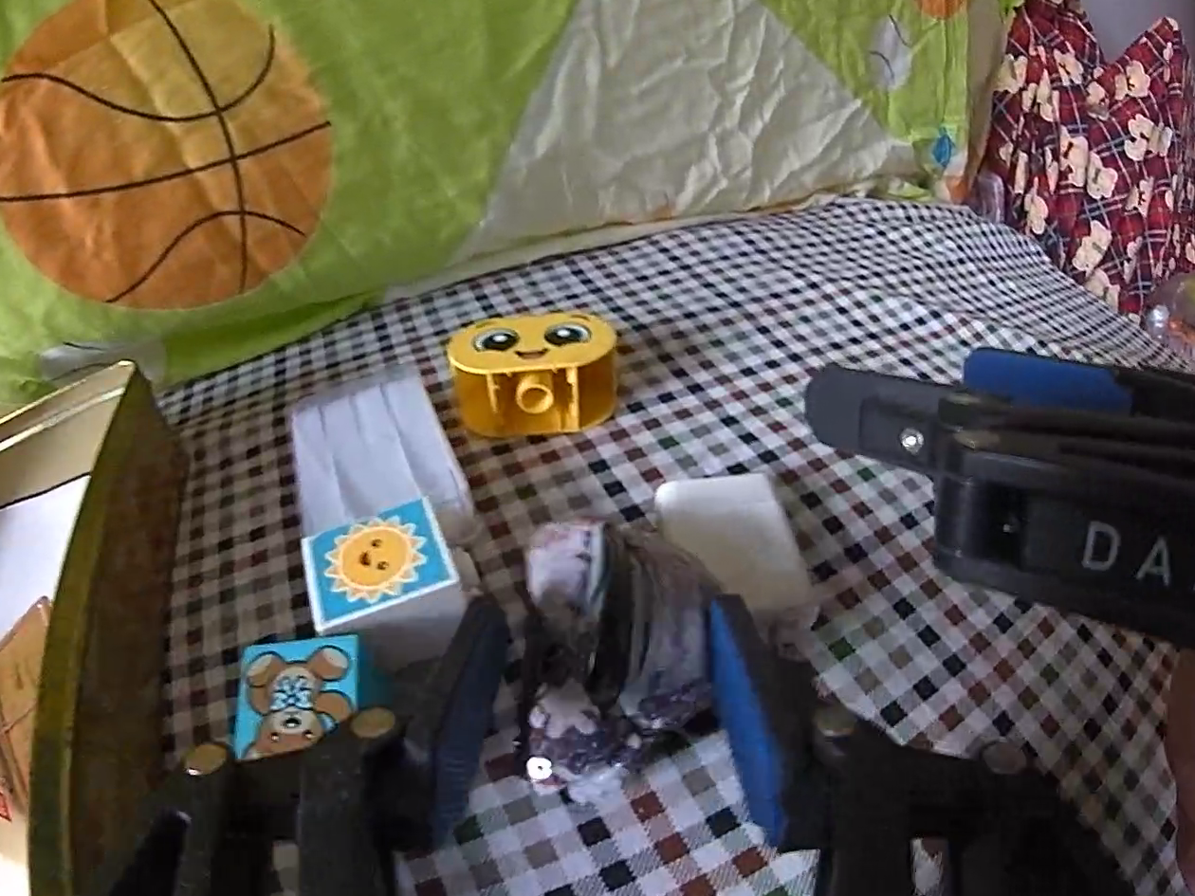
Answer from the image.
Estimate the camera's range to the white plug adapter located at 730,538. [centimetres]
15.1 centimetres
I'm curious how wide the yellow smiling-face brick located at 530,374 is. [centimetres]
5.9 centimetres
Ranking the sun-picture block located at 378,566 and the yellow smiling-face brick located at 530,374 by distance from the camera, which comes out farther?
the yellow smiling-face brick
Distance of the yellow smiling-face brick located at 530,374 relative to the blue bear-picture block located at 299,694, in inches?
5.2 inches
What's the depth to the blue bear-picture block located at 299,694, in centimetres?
10.7 centimetres
